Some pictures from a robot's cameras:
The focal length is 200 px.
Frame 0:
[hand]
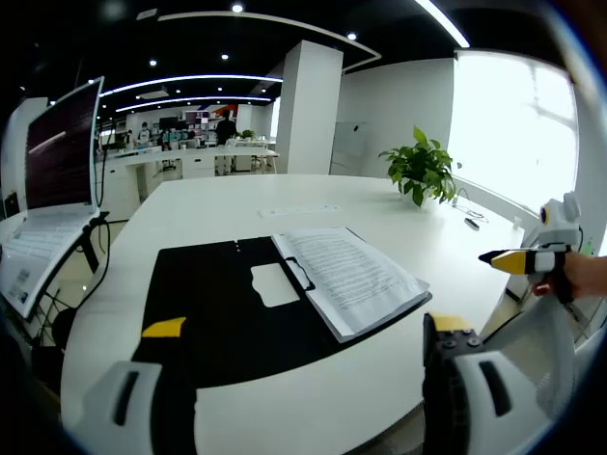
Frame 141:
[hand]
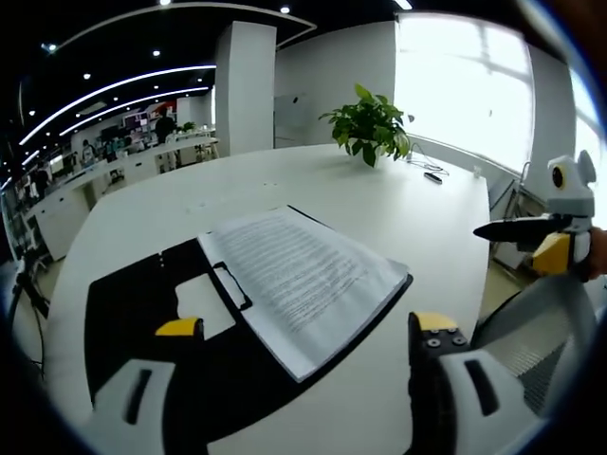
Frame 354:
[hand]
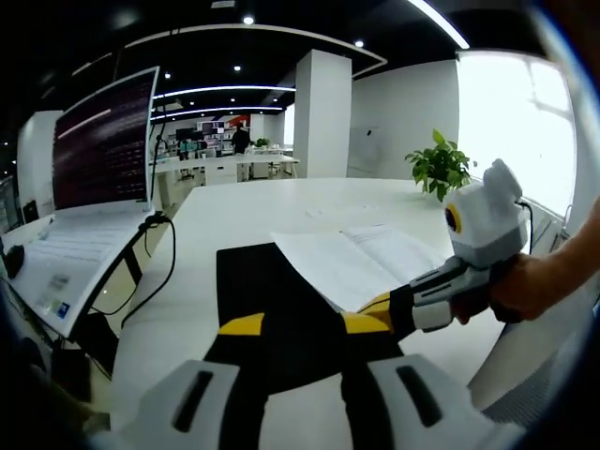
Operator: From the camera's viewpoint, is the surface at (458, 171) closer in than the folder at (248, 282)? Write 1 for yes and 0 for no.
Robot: 0
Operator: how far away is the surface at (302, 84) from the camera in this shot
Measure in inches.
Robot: Roughly 104.5 inches.
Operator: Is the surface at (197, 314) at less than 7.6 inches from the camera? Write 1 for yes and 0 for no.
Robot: 0
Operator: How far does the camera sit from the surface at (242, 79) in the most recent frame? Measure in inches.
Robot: Somewhere near 155.2 inches.
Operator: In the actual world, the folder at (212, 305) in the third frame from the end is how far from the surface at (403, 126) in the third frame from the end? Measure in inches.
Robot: Best guess: 111.7 inches.
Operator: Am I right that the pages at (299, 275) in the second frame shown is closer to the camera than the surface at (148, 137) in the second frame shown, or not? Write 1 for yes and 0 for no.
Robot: 1
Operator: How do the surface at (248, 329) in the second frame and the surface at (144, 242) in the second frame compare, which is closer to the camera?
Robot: Going with the surface at (248, 329) in the second frame.
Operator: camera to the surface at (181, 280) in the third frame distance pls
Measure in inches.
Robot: The camera is 12.0 inches from the surface at (181, 280) in the third frame.
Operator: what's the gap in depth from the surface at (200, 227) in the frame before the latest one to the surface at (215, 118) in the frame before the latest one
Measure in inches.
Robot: Looks like 86.2 inches.
